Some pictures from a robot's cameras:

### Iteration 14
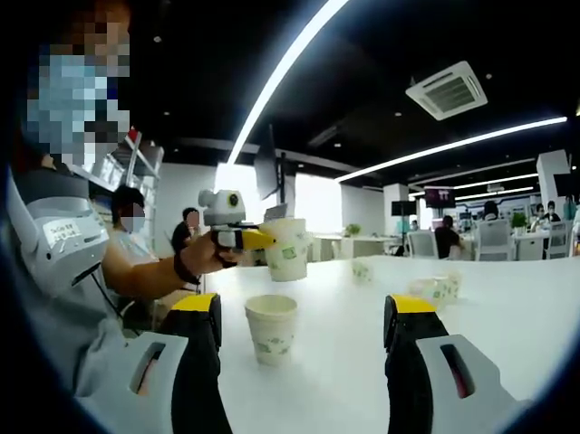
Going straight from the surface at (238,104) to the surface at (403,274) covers 10 ft.
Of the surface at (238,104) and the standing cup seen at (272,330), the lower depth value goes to the standing cup seen at (272,330).
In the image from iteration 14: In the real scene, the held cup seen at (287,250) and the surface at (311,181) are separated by 20 ft, point to point.

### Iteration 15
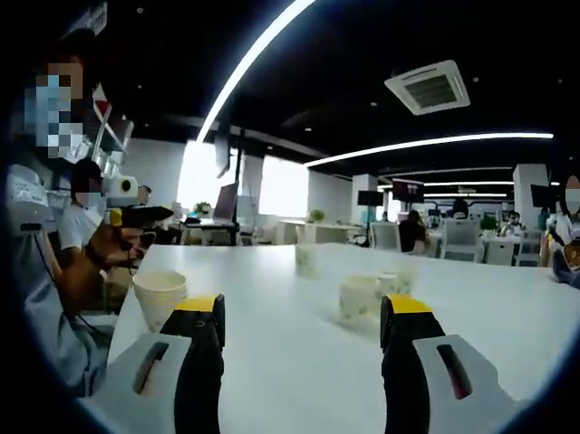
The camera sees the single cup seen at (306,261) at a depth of 2 ft.
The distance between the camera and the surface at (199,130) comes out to 14 ft.

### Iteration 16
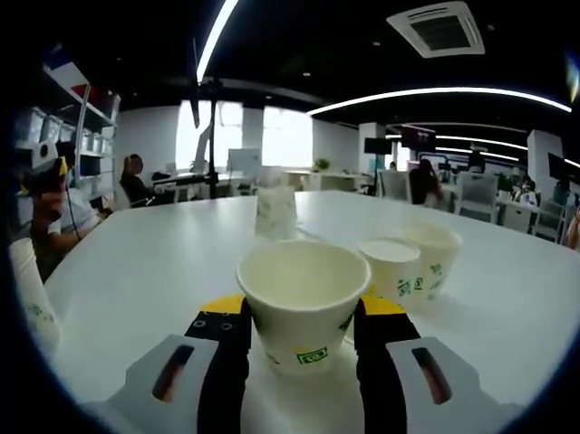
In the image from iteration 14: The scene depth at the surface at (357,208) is 21 ft.

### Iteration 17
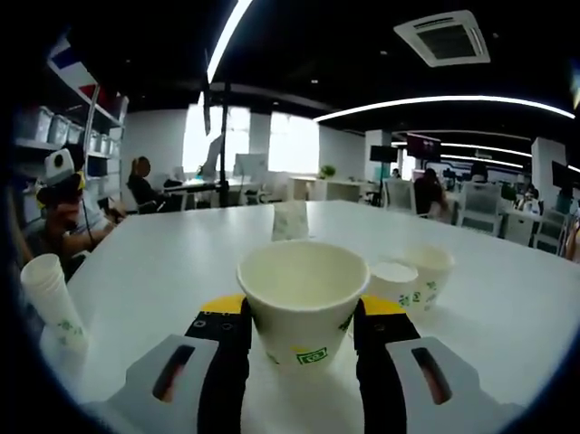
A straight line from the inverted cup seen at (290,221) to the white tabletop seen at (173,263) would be 1 ft long.
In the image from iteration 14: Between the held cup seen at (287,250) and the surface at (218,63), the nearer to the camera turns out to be the held cup seen at (287,250).
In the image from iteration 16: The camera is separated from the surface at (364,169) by 21 ft.

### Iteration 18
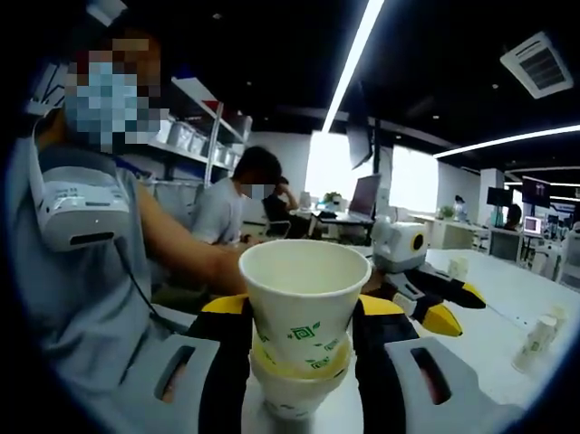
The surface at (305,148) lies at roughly 16 ft from the camera.
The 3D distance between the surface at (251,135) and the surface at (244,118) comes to 6 ft.
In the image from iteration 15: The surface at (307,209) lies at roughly 21 ft from the camera.
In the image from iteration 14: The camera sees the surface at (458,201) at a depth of 17 ft.
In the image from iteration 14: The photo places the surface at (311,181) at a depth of 20 ft.
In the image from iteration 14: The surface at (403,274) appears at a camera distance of 2 ft.
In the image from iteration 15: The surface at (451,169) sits 15 ft from the camera.
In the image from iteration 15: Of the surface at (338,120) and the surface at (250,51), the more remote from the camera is the surface at (338,120).
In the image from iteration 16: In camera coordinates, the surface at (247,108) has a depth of 15 ft.
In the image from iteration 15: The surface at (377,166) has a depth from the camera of 19 ft.
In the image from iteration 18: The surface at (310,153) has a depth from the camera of 16 ft.
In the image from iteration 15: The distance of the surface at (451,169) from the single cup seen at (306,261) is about 21 ft.
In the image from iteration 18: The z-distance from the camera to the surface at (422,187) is 15 ft.
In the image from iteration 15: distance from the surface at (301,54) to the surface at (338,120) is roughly 6 ft
